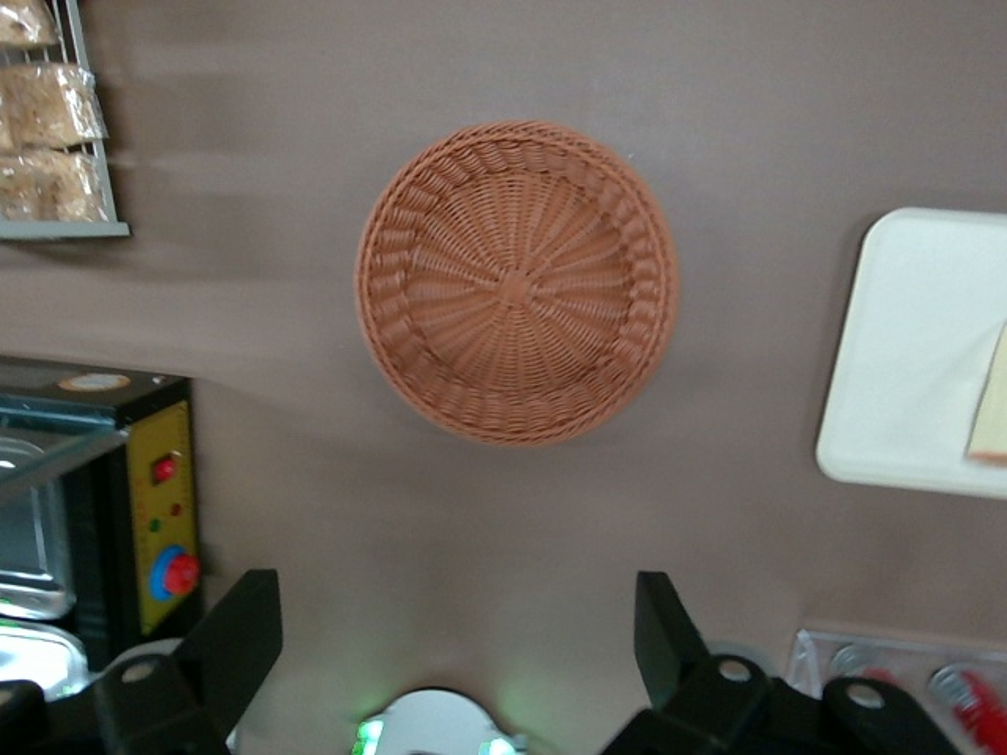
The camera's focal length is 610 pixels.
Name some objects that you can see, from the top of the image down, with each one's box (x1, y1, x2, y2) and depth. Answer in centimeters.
gray metal rack: [0, 0, 131, 241], 57.2 cm
plastic wrapped bread: [0, 63, 107, 148], 55.7 cm
round wicker basket: [356, 121, 678, 445], 58.9 cm
plastic wrapped bread: [20, 149, 107, 222], 57.3 cm
white cutting board: [817, 208, 1007, 499], 57.3 cm
black yellow toaster oven: [0, 357, 201, 697], 58.1 cm
silver metal tray: [0, 620, 90, 700], 62.9 cm

